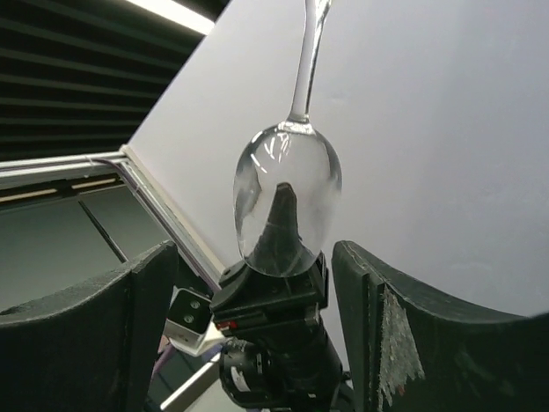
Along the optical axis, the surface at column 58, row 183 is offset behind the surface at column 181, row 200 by 231.0cm.
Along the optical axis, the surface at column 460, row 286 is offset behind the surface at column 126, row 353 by 47.7cm.
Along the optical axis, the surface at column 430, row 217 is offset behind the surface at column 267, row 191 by 37.2cm.
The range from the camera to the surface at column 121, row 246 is 311.5cm.
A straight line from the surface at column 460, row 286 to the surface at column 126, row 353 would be 59.7cm long.
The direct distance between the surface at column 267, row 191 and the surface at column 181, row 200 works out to 62.0cm.
